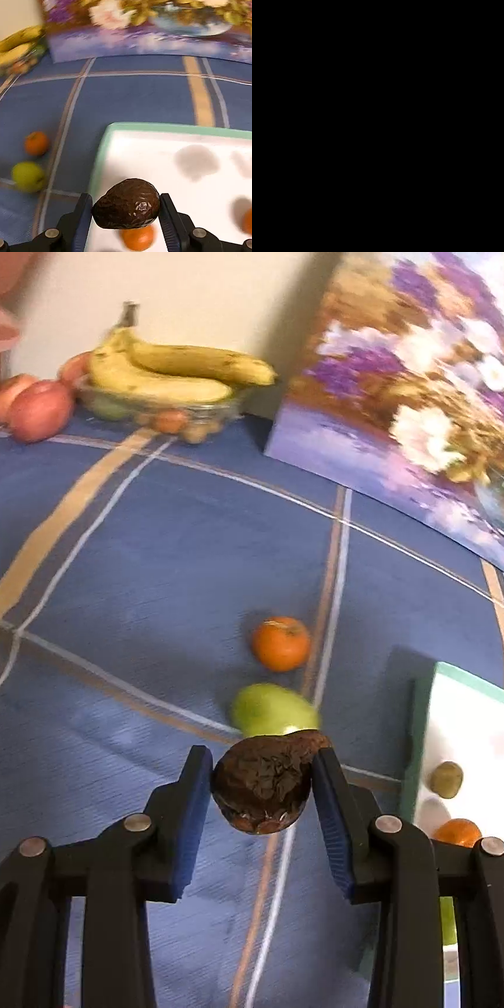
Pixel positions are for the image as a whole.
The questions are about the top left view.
the mandarin @ column 137, row 240 vs the white tray @ column 202, row 129 closest:
The mandarin
closest to lens, the point at column 31, row 60 or the point at column 60, row 149:
The point at column 60, row 149
the white tray @ column 202, row 129 ↔ the mandarin @ column 137, row 240 distance:
15.0 centimeters
